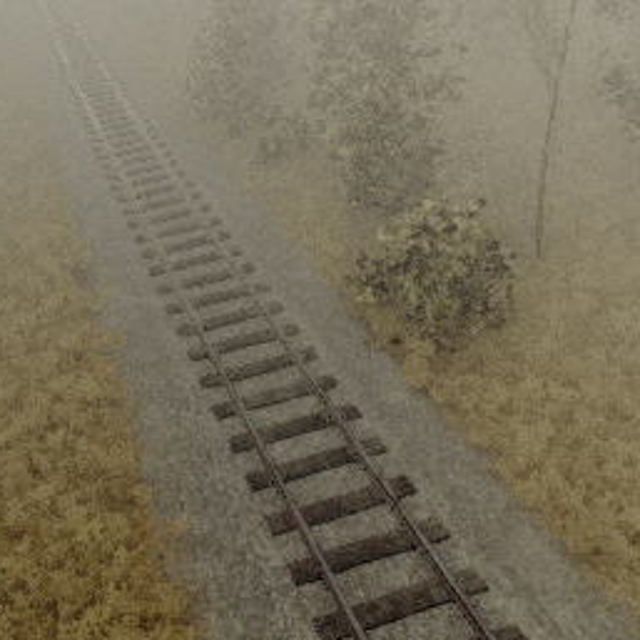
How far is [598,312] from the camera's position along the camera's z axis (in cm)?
1915

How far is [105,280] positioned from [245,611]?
34.9ft

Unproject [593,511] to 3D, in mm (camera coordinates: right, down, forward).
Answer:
(4085, 2886, 13884)

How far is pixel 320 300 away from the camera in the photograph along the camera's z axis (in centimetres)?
1904

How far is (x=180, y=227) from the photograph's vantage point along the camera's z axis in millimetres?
22038

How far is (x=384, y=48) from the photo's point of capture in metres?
22.1

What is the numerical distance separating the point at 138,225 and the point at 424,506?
1241 cm

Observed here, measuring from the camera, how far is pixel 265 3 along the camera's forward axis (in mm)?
31130

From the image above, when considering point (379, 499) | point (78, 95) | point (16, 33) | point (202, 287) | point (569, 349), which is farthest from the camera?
point (16, 33)

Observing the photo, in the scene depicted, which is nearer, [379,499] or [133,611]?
[133,611]

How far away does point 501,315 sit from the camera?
1837cm

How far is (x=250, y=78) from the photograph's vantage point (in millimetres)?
28429

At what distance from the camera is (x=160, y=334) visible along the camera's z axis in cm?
1789

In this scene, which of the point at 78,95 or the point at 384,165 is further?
the point at 78,95

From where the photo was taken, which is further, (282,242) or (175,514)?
(282,242)

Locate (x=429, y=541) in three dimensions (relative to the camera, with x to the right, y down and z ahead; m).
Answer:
(1.51, 3.26, 12.97)

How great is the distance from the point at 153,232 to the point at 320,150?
8361 mm

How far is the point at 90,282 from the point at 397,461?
397 inches

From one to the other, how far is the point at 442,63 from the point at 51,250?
19.1m

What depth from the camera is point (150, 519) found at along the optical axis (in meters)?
13.9

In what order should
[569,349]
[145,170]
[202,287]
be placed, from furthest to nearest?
[145,170] → [202,287] → [569,349]

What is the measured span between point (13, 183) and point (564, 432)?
2034 cm

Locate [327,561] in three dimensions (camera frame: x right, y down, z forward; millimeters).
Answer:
(-7, 3553, 12628)
